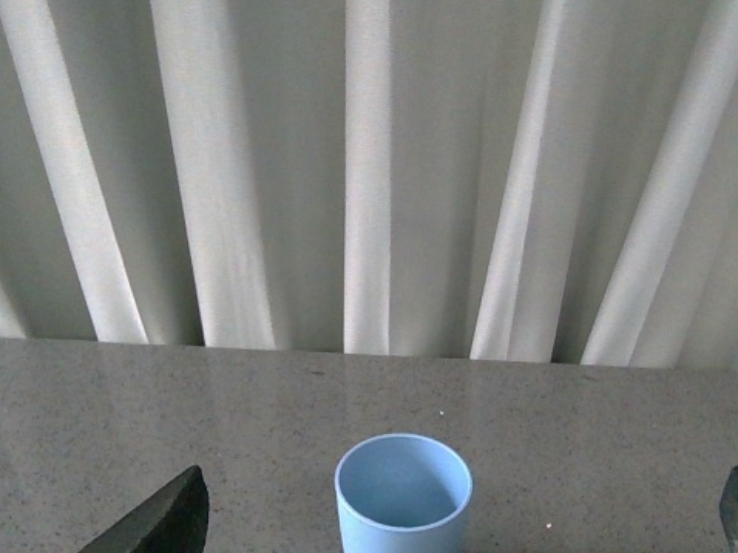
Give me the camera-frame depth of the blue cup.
390 millimeters.

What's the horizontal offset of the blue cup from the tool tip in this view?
Left: 6 millimeters.

